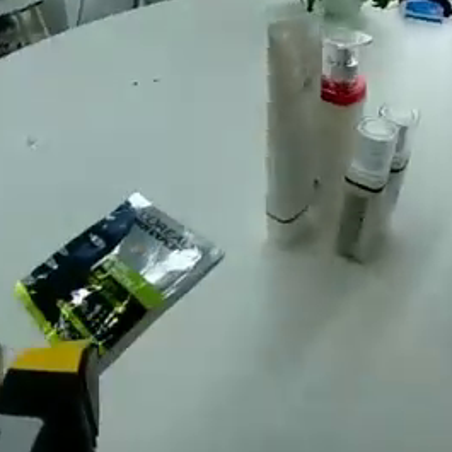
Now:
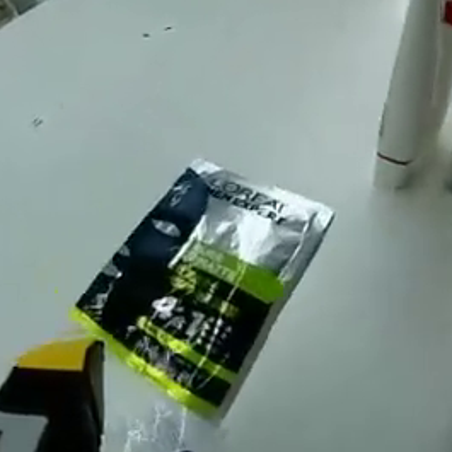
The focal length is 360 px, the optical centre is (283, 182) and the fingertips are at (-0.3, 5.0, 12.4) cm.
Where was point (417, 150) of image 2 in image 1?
[295, 212]
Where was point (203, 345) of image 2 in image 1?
[95, 328]
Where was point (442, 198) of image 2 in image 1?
[330, 258]
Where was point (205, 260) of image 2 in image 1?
[115, 270]
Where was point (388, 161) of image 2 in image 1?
[272, 218]
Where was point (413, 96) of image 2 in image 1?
[282, 163]
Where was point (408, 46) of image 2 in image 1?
[273, 121]
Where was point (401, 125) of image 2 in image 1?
[279, 187]
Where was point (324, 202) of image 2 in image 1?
[220, 243]
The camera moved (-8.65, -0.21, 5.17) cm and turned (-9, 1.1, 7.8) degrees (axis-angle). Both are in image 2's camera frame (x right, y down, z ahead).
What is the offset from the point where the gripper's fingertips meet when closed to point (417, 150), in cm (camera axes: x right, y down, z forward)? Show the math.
Same point in image 1: (295, 212)
Lens distortion: small
With the camera's turn undone = (295, 212) rotated by (9, -1.1, -7.8) degrees = (288, 154)
Shift in x = 288 − 417 = -129 px
Pixels from centre = 288 − 283 = 5 px
Depth = (focal length × move right − pixels from centre × move ahead) / shift = (360 × (-8.65) − 5 × 5.17) / (-129) = (-3114 − 25.85) / (-129) = -3139.85 / (-129) = 24.3 cm
Right of the camera ≈ 9.5 cm
Down from the camera ≈ -2.2 cm
From the fingertips = (right, down, depth) − fingertips = (9.5, -2.2, 24.3) − (-0.3, 5.0, 12.4) = (9.8, -7.2, 11.9) cm
Between the fingers? no
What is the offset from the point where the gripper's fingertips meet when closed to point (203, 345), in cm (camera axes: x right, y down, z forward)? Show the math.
Same point in image 1: (95, 328)
Lens distortion: too large to triangulate
Depth by eye ≈ 19.3 cm
Right of the camera ≈ -4.7 cm
Down from the camera ≈ 9.6 cm
From the fingertips = (right, down, depth) − fingertips = (-4.7, 9.6, 19.3) − (-0.3, 5.0, 12.4) = (-4.4, 4.6, 6.9) cm
Between the fingers? no
